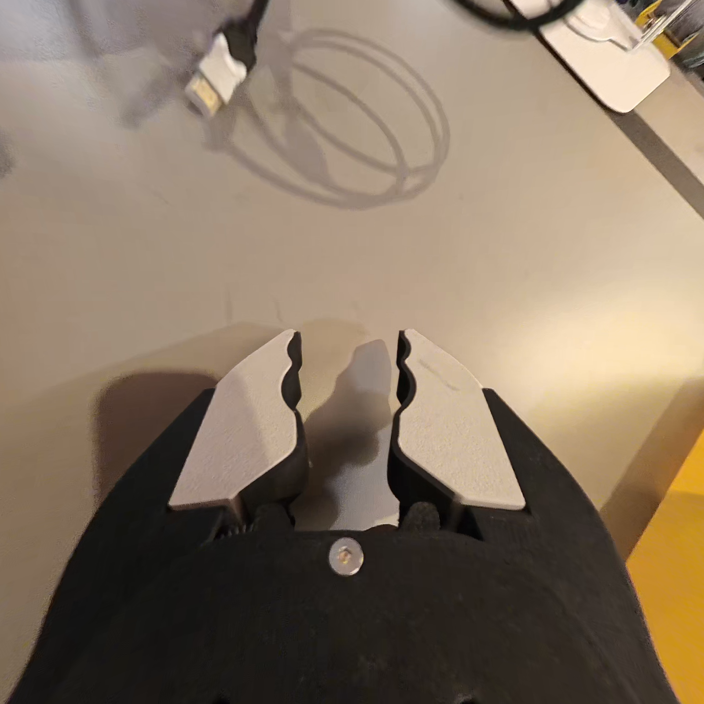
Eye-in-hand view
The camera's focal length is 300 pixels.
Operator: What distance is the yellow floor near (666, 552) from the camera at?
Robot: Measured from the camera, the yellow floor near (666, 552) is 0.154 m away.
Operator: What distance is the beige table near (381, 259) from the camera at?
Robot: Measured from the camera, the beige table near (381, 259) is 0.177 m away.
Operator: What distance is the point at (542, 446) from the camera at?
Robot: Measured from the camera, the point at (542, 446) is 0.073 m away.
